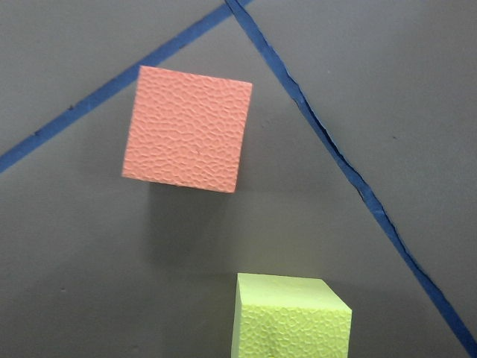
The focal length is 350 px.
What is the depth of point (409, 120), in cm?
24.6
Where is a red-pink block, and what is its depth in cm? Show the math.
Pixel: (184, 141)
Endpoints: (177, 185), (196, 74)
Apparent size = √((196 − 177)² + (185 − 74)²) = 113 px
True size ≈ 5.9 cm
Distance = focal length × true size ÷ apparent size = 350 × 5.9 ÷ 113 = 18.3 cm
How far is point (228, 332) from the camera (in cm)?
24.1
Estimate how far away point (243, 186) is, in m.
0.24
